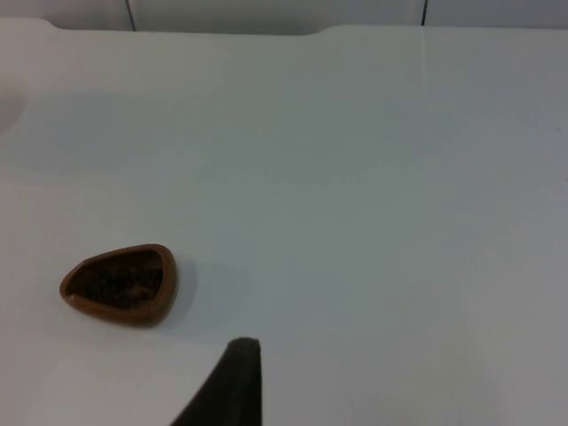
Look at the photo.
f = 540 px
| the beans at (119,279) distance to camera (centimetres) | 46.9 |
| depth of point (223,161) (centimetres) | 56.9 |
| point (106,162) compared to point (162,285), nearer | point (162,285) |
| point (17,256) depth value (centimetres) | 49.6 |
